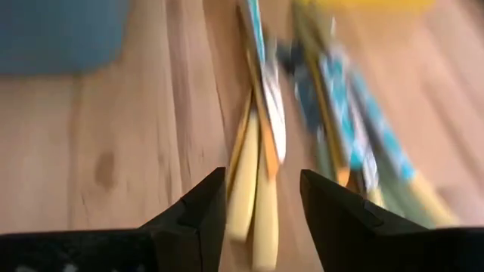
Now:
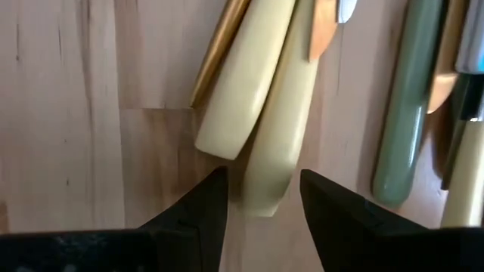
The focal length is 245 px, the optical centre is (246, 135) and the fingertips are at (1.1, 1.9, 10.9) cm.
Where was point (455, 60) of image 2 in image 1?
[341, 159]
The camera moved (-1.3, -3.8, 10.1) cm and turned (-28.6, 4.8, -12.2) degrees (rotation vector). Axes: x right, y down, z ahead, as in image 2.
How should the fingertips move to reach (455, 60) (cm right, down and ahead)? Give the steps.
Same point in image 1: (341, 159)
Lens distortion: small
With the camera's turn undone = (341, 159) rotated by (28.6, -4.8, 12.2) degrees = (329, 52)
Disparity in x = 329 - 455 = -126 px
Pixels from centre = 329 - 246 = 83 px
Depth = (focal length * move right - pixels from centre * move ahead) / disparity = (245 * (-1.3) - 83 * 10.1) / (-126) = (-318.5 - 838.3) / (-126) = -1156.8 / (-126) = 9.2 cm
Right of the camera: about 8.0 cm
Down from the camera: about -2.9 cm
Offset = (right, down, depth) - fingertips = (8.0, -2.9, 9.2) - (1.1, 1.9, 10.9) = (6.9, -4.8, -1.7) cm
Is that point where the fingertips would close? no
